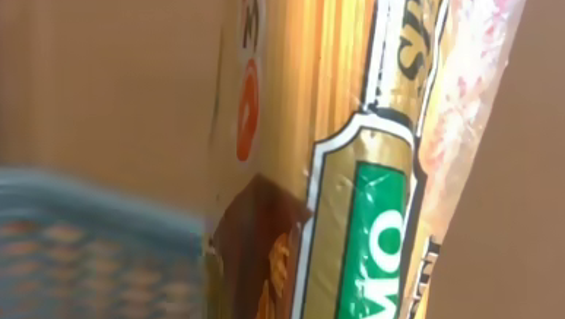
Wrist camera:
Depth comparison of the surface at 110,234 and the surface at 110,161: the farther is the surface at 110,161.
The surface at 64,205 lies at a distance from the surface at 37,267 of about 0.07 metres.
The distance separating the surface at 110,161 and the surface at 92,130 is roughly 0.04 metres.
